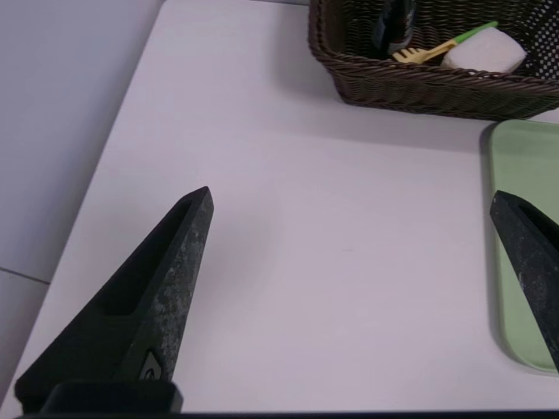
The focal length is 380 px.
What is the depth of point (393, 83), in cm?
37.4
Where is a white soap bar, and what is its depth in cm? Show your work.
Position in the image: (489, 53)
Endpoints: (456, 46), (526, 52)
Size in pixels = sqrt((526 - 456)^2 + (52 - 46)^2) = 70 px
Physical size ≈ 8.2 cm
Distance = focal length * physical size / size in pixels = 380 * 8.2 / 70 = 44.5 cm
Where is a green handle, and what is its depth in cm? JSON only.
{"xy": [474, 31], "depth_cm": 44.1}
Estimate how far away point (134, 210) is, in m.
0.384
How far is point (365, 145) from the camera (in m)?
0.423
